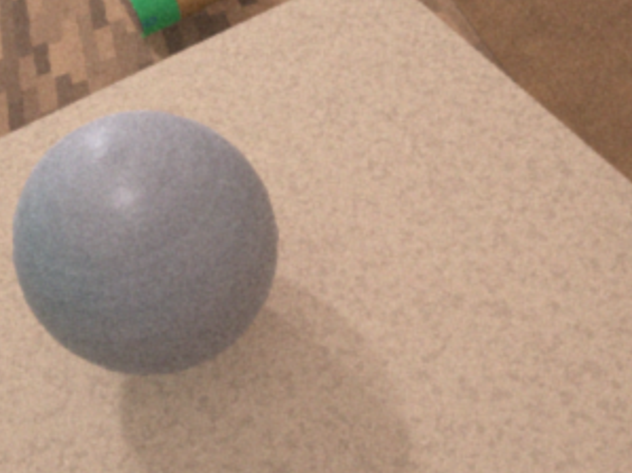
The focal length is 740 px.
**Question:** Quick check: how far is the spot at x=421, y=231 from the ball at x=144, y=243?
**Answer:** 9.4 cm

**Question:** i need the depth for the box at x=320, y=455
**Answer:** 18.2 cm

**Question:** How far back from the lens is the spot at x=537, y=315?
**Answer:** 19.9 cm

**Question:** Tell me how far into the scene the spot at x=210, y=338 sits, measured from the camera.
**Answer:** 17.0 cm

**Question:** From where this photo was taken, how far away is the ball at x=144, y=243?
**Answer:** 15.5 cm

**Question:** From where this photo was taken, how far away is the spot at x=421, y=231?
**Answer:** 22.1 cm

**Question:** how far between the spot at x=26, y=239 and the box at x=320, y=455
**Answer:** 8.7 cm

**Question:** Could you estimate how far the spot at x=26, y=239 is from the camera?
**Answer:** 16.3 cm

